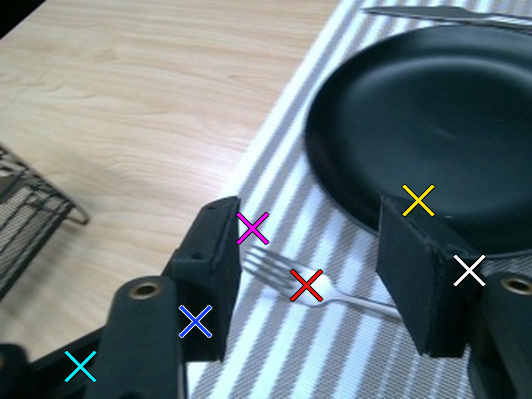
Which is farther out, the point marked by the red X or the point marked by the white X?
the point marked by the red X
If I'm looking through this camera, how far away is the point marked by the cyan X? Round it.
0.06m
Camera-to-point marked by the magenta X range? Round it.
0.28m
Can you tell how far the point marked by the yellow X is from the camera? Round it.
0.24m
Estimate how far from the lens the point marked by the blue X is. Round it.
0.07m
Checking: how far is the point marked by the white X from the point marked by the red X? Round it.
0.18m
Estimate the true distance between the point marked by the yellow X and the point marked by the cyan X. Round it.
0.23m
